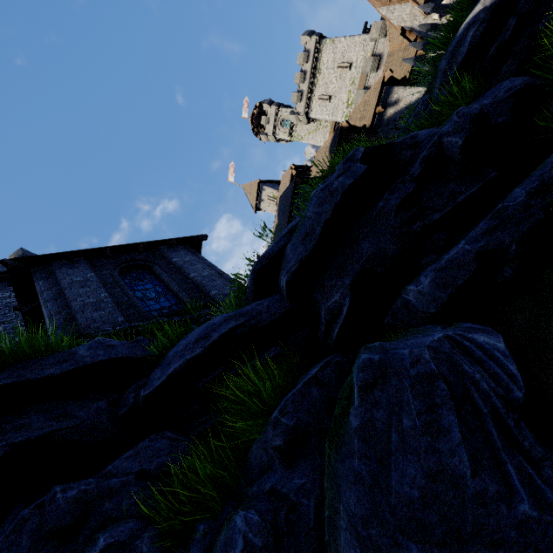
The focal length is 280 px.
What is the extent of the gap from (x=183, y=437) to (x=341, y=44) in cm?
4935

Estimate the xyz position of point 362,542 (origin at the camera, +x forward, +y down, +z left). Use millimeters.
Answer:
(1906, 1818, -587)

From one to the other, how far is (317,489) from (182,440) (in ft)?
7.72

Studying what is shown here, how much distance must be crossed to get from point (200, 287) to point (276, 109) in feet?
170

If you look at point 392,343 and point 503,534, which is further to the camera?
point 392,343

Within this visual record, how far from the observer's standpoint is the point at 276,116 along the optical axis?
52.1 m

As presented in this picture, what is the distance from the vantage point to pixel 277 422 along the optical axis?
3235mm

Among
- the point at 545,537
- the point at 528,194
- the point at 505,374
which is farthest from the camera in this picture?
the point at 528,194

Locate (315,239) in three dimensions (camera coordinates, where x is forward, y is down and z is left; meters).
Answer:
(4.73, -0.63, -0.65)

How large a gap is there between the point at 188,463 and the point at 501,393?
11.7ft

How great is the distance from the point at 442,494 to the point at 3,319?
68.4ft

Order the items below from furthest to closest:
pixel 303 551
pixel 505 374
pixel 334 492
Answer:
pixel 303 551 → pixel 334 492 → pixel 505 374

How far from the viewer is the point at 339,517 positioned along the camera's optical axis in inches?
83.5

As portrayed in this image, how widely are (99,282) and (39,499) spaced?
24.2 feet

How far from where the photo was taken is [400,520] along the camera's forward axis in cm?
178

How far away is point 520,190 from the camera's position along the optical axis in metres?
3.95

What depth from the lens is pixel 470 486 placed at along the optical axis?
64.5 inches

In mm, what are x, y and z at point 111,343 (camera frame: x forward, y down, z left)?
(5120, 1224, 3038)

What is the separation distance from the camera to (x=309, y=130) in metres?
48.0

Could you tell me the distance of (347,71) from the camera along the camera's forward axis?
38.5 meters

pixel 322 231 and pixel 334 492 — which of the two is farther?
pixel 322 231

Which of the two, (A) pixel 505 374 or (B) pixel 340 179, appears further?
(B) pixel 340 179

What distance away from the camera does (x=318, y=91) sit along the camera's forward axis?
4227 centimetres
